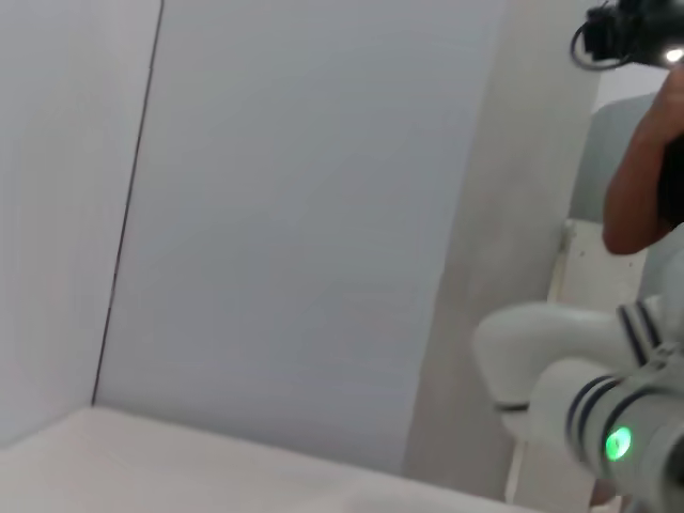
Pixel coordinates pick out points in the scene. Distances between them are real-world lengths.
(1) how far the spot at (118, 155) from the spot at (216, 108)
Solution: 124 millimeters.
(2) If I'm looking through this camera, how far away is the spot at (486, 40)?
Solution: 736 millimeters.
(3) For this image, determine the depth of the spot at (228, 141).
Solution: 763 millimeters.
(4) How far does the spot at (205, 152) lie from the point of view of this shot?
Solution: 766 millimeters.
